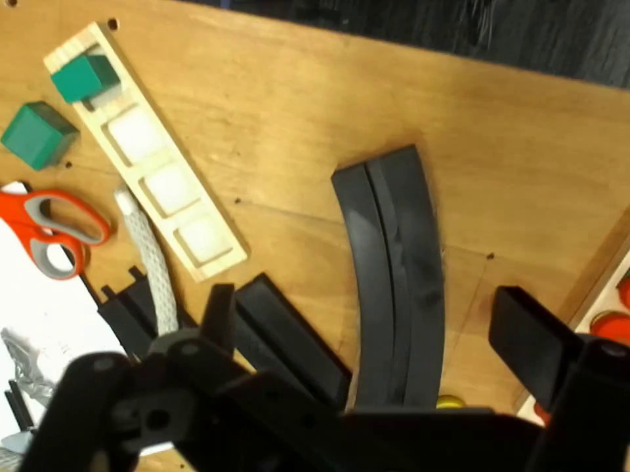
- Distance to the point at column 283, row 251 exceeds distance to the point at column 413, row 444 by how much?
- Close to 32.7 cm.
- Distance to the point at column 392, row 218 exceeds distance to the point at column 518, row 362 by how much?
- Close to 21.7 cm.
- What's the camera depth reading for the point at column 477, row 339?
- 43.3 cm or so.
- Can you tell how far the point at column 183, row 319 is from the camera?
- 42.2 cm from the camera.
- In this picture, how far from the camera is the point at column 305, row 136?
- Maybe 38.3 cm.
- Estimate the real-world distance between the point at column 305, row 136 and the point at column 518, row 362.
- About 26.9 cm, straight-line.
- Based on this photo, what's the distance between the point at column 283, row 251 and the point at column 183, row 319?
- Best guess: 11.0 cm.
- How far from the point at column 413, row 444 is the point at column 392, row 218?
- Roughly 28.7 cm in a straight line.
